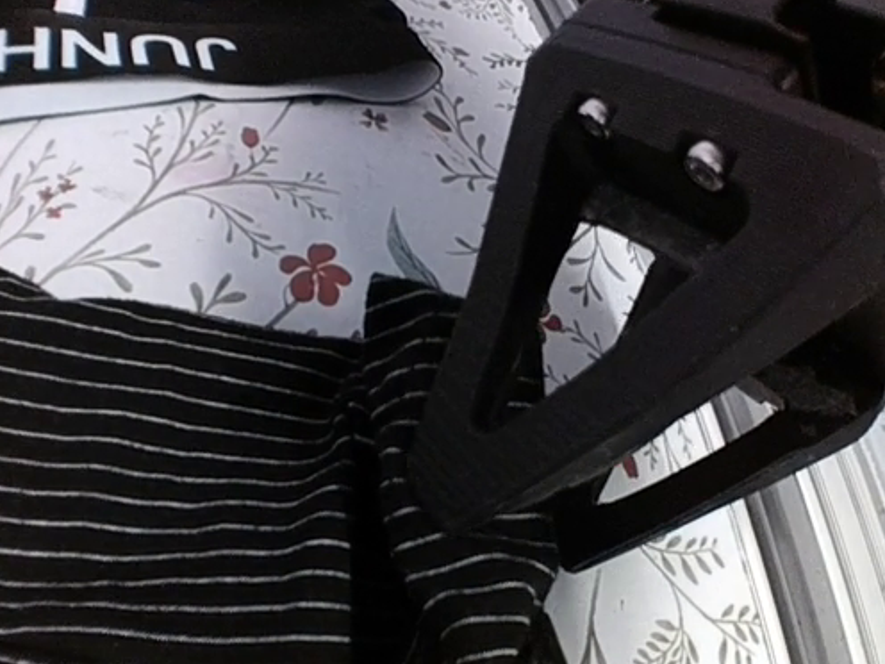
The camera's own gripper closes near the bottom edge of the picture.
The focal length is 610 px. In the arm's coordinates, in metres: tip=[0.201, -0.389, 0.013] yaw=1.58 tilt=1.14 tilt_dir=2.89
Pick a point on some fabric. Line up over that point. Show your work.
Fabric: pixel (184, 561)
Going straight down, the gripper lands at: (443, 647)
Gap right in the image ≈ -0.051 m
Gap up in the image ≈ 0.006 m
Image right, in the arm's axes = (cos(yaw), sin(yaw)) = (cos(1.58), sin(1.58)) = (-0.009, 1.000)
Image up, in the arm's axes = (-sin(yaw), cos(yaw)) = (-1.000, -0.009)
Move = gap right · image right + gap up · image up = -0.051 · (-0.009, 1.000) + 0.006 · (-1.000, -0.009) = (-0.006, -0.051) m
Goal = tip + move = (0.201, -0.389) + (-0.006, -0.051) = (0.195, -0.440) m
Distance to move = √((-0.006)² + (-0.051)²) = 0.051 m
Lined up before moving (within 0.02 m)? 0.051 ≥ 0.02, so no
